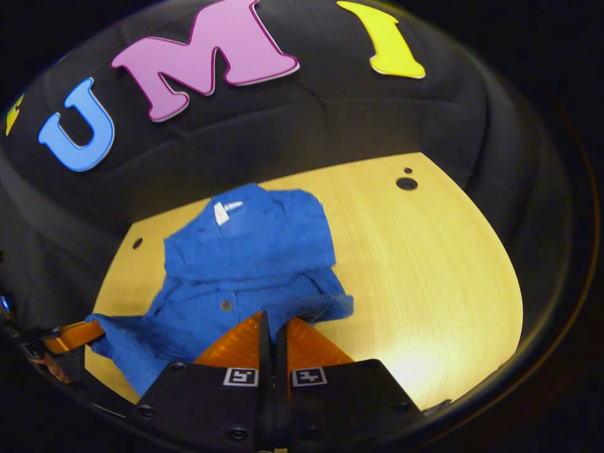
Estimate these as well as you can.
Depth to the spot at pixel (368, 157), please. 54.9cm
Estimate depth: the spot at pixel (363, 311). 28.4cm
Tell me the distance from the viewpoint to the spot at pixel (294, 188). 53.8cm
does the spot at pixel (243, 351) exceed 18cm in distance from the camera no
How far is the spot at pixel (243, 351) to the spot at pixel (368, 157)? 60.4cm
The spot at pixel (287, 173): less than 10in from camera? no
